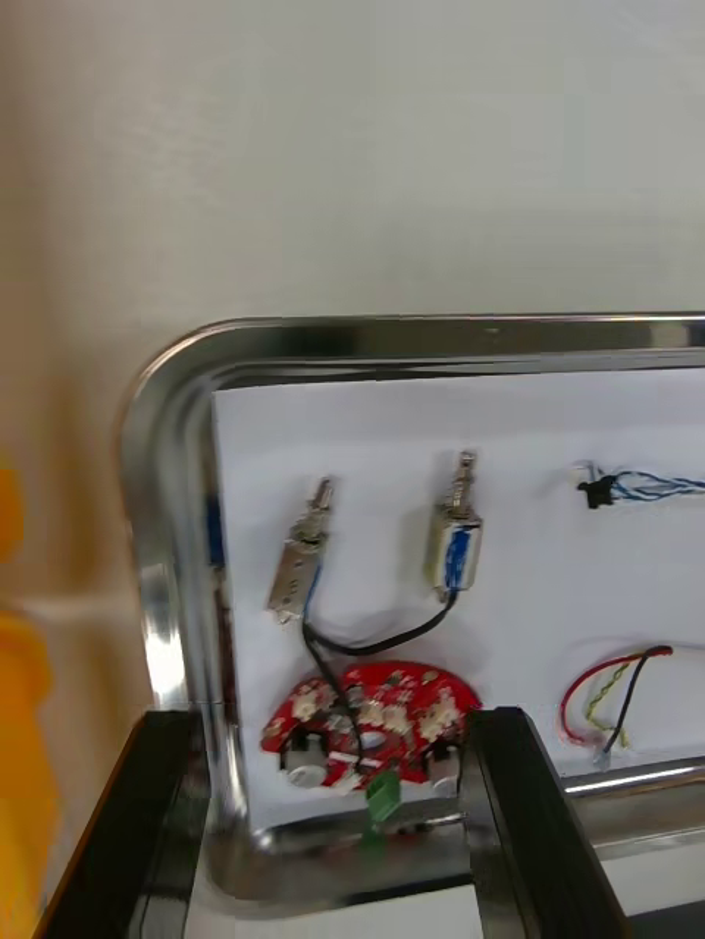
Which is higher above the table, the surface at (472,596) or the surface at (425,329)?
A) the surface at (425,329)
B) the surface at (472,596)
A

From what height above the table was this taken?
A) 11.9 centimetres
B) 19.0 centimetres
B

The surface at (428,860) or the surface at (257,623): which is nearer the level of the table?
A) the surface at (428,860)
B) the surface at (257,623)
B

